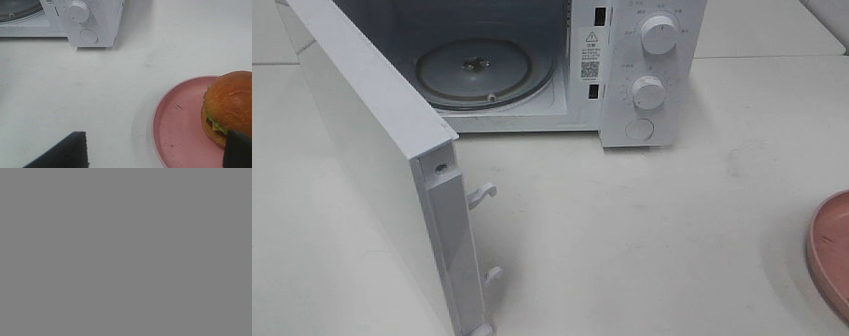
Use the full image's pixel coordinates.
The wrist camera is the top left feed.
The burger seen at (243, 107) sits 21.4 cm from the gripper's fingertips.
